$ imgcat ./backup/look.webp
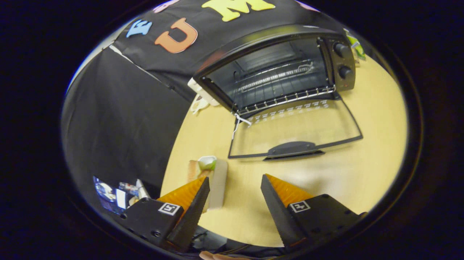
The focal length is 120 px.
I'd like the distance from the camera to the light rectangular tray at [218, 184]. The camera is 22.4 cm from the light rectangular tray at [218, 184].
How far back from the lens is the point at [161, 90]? The depth is 68.6 cm.
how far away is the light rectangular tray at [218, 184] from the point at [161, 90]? My estimate is 84.4 cm.
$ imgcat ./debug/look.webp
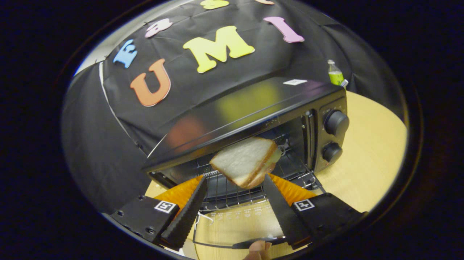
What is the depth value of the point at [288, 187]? 9.9 cm.
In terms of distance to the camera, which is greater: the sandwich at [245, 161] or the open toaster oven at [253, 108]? My answer is the sandwich.
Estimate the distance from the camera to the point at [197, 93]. Somewhere near 54.8 cm.
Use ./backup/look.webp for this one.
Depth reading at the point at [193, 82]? Approximately 31.8 cm.
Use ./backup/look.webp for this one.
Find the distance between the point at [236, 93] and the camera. It's 30.3 cm away.
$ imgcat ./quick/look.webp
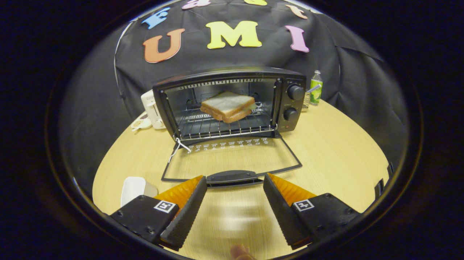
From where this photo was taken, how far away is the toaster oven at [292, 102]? About 23.0 cm from the camera.
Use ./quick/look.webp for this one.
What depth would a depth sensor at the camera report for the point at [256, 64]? It's roughly 57.5 cm from the lens.
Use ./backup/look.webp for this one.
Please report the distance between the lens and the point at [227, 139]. About 33.1 cm from the camera.
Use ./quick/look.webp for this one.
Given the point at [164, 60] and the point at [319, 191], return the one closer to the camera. The point at [319, 191] is the nearer one.
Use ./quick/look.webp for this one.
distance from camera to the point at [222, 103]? Maybe 27.6 cm.
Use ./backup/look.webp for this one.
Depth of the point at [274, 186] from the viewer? It's roughly 10.5 cm from the lens.
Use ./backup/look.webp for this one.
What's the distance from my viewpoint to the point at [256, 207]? The camera is 17.3 cm from the point at [256, 207].
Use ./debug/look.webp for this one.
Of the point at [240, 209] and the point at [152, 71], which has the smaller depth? The point at [240, 209], it seems.
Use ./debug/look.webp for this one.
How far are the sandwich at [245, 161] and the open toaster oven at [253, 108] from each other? Somewhere around 10.4 cm.
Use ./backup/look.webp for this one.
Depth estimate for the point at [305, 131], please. The camera is 21.3 cm from the point at [305, 131].
